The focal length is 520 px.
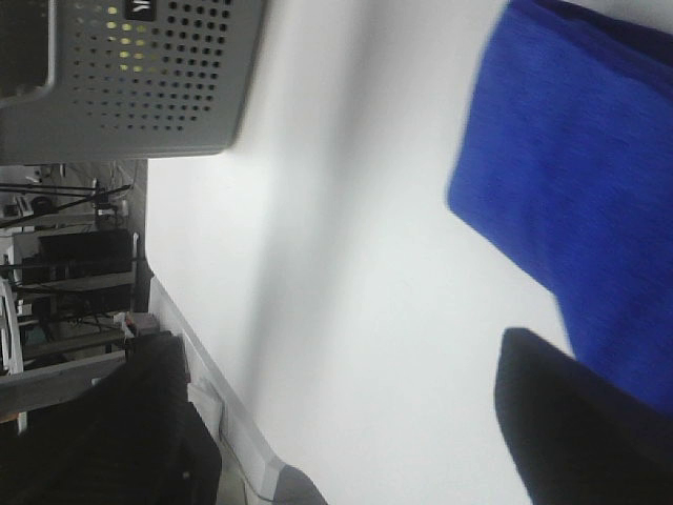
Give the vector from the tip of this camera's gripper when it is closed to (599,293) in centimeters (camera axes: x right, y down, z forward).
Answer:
(9.3, -1.0, 6.9)

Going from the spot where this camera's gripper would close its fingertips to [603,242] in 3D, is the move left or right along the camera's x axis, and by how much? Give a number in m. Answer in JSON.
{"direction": "right", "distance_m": 0.094}

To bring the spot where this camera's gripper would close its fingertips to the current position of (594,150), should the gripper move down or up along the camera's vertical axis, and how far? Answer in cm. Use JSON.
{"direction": "up", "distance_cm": 6.1}

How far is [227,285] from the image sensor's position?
1.678 ft

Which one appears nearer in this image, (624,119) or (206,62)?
(624,119)

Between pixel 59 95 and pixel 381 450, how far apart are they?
0.324 metres

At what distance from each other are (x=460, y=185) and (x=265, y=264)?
245 millimetres

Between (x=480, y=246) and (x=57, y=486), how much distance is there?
22.8 cm

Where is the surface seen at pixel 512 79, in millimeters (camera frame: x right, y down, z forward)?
(70, -61, 210)

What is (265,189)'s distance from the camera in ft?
1.419

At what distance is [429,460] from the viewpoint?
0.315 metres

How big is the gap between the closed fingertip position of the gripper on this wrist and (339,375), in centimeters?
26.5

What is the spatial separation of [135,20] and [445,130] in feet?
0.746

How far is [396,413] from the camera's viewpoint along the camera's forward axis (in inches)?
13.10

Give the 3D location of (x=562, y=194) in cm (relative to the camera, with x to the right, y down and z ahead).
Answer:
(8.4, -1.5, 19.8)

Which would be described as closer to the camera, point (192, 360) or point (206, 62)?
point (206, 62)

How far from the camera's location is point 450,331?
0.289 meters

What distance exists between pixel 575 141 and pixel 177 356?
0.156 m

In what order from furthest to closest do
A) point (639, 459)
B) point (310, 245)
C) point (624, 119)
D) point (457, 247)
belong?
point (310, 245) > point (457, 247) > point (624, 119) > point (639, 459)

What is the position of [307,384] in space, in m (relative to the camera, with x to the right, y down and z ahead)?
(-0.023, 0.117, 0.411)

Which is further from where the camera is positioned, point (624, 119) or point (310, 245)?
point (310, 245)

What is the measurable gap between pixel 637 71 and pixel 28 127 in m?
0.366

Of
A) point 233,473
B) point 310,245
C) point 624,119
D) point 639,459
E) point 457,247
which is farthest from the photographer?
point 233,473

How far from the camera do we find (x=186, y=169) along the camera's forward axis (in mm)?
558

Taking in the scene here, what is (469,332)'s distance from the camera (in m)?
0.279

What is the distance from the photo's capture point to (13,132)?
36.2 centimetres

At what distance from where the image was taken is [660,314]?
17.6 cm
